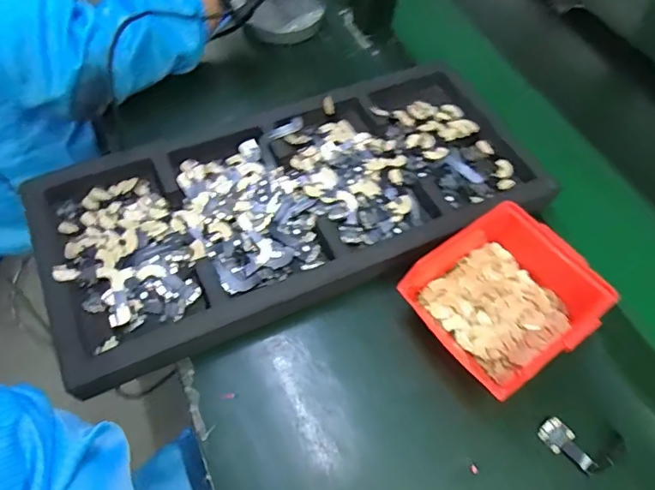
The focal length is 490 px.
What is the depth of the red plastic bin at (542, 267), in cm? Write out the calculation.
Endpoints: (453, 235), (570, 351)
True span ≈ 14.2 cm
Span in pixels = √((570 − 453)² + (351 − 235)²) = 165 px
Distance = focal length × true span / span in pixels = 490 × 14.2 / 165 = 42.2 cm
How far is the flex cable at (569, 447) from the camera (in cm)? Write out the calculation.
Endpoints: (537, 434), (623, 454)
True span ≈ 7.0 cm
Span in pixels = √((623 − 537)² + (454 − 434)²) = 88 px
Distance = focal length × true span / span in pixels = 490 × 7.0 / 88 = 39.0 cm
